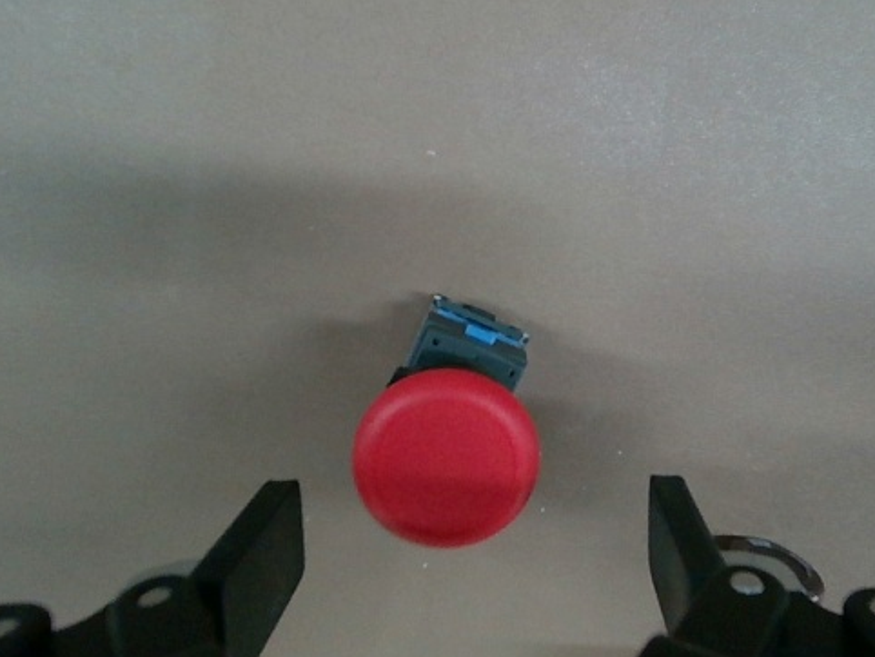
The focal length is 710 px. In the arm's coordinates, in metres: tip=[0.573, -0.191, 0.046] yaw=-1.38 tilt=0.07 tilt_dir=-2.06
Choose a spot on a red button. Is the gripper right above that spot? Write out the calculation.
Red button: pixel (445, 460)
Going straight down, the gripper lands at: (477, 504)
Gap right in the image: about -0.007 m
Gap up in the image: about 0.013 m
Image right, in the arm's axes = (cos(yaw), sin(yaw)) = (cos(-1.38), sin(-1.38)) = (0.190, -0.982)
Image up, in the arm's axes = (-sin(yaw), cos(yaw)) = (0.982, 0.190)
Move = gap right * image right + gap up * image up = -0.007 * (0.190, -0.982) + 0.013 * (0.982, 0.190) = (0.011, 0.009) m
New position = tip + move = (0.573, -0.191) + (0.011, 0.009) = (0.584, -0.182) m
Length of the move = sqrt(0.011^2 + 0.009^2) = 0.014 m
Lined up (within 0.02 m)? 0.014 < 0.02, so yes
